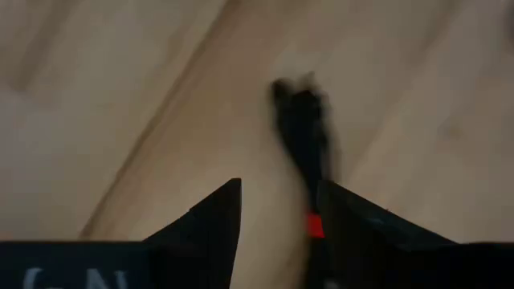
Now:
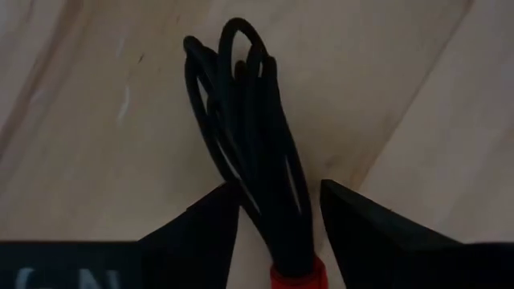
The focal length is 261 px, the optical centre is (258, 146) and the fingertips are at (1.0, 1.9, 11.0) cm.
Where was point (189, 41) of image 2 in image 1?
[275, 84]
